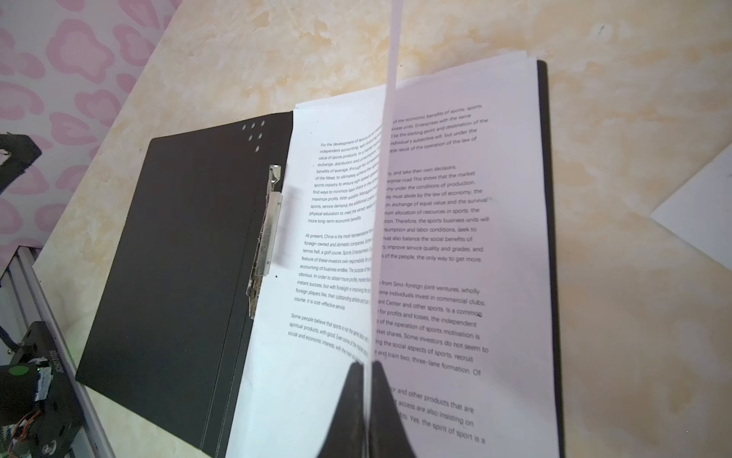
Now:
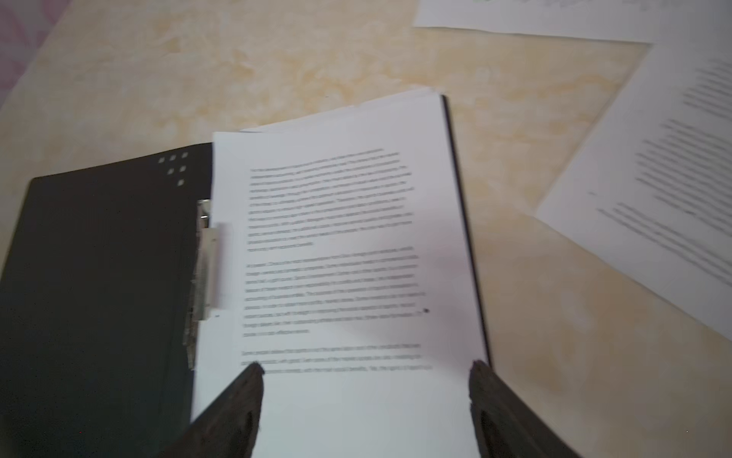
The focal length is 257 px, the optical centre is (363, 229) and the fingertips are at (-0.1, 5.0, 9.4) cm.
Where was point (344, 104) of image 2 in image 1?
[418, 73]
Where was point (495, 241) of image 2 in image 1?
[588, 245]
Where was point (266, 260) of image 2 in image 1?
[323, 232]
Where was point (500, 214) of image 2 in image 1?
[600, 210]
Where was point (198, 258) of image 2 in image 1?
[265, 219]
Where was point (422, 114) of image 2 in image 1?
[511, 85]
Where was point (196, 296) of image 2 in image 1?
[259, 253]
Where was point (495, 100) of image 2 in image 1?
[615, 66]
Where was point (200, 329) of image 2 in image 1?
[261, 284]
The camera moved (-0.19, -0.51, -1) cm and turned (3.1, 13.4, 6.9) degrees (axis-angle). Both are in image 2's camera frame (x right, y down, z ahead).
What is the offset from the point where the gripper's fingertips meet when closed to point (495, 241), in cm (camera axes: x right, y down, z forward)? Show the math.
Match in image 1: (588, 245)
Lens distortion: small
Corrected for the turn = (588, 245) rotated by (-3.1, -13.4, -6.9) degrees = (500, 236)
Parallax in x = 500 - 495 = 5 px, too small to triangulate
Estimated depth ~ 18.6 cm
Right of the camera = (x - centre x) * depth / focal length = (495 - 363) * 18.6 / 257 = 9.6 cm
Down from the camera = (y - centre y) * depth / focal length = (241 - 229) * 18.6 / 257 = 0.9 cm
From the fingertips = (right, down, depth) - fingertips = (9.6, 0.9, 18.6) - (-0.1, 5.0, 9.4) = (9.7, -4.1, 9.2) cm
Between the fingers? no
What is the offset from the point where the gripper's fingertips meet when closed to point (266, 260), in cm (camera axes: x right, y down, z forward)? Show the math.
Match in image 1: (323, 232)
Lens distortion: small
Corrected for the turn = (323, 232) rotated by (-3.1, -13.4, -6.9) degrees = (259, 256)
Parallax in x = 259 - 266 = -7 px, too small to triangulate
Estimated depth ~ 21.8 cm
Right of the camera ~ -8.2 cm
Down from the camera ~ 2.4 cm
From the fingertips = (right, down, depth) - fingertips = (-8.2, 2.4, 21.8) - (-0.1, 5.0, 9.4) = (-8.1, -2.6, 12.4) cm
Between the fingers? no
